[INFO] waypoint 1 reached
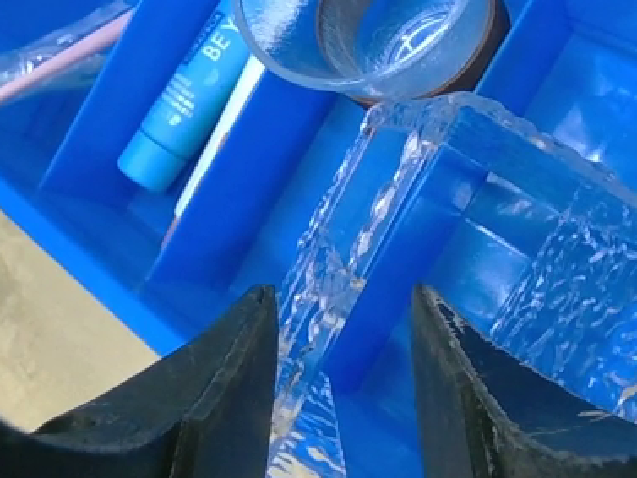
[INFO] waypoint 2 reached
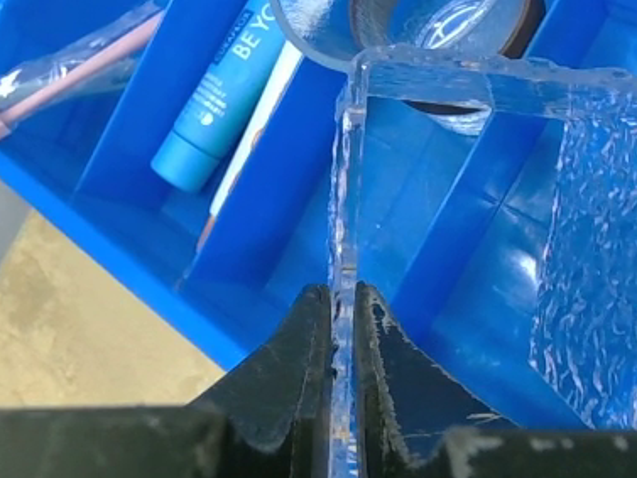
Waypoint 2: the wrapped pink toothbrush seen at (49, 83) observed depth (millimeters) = 315
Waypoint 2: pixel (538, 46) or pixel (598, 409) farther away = pixel (538, 46)
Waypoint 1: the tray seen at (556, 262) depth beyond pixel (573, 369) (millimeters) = 33
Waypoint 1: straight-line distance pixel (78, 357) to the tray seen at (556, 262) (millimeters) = 270
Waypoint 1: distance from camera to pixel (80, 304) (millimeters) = 379
